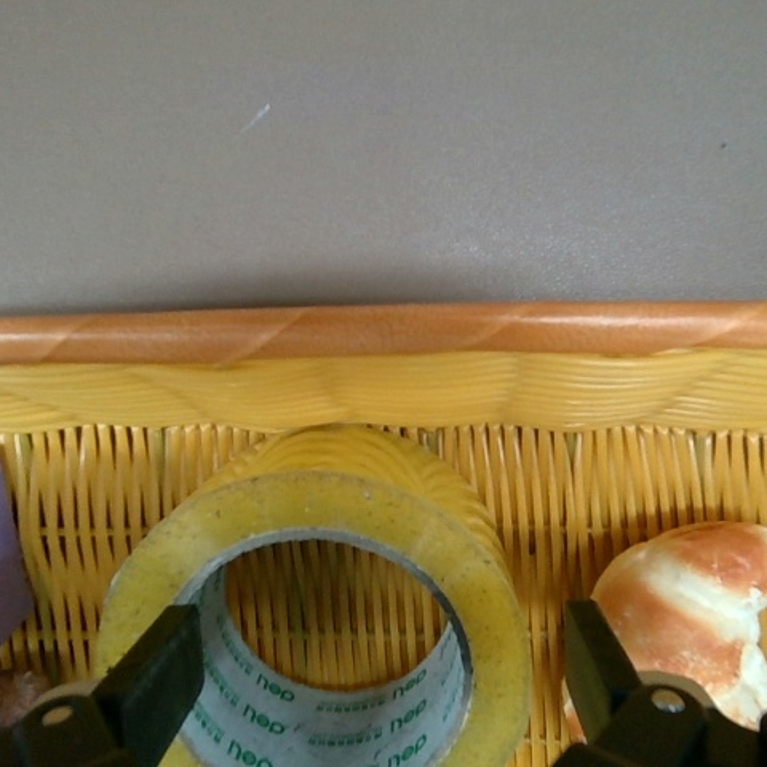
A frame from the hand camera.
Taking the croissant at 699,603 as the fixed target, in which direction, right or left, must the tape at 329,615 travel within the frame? right
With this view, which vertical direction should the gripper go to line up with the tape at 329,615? down
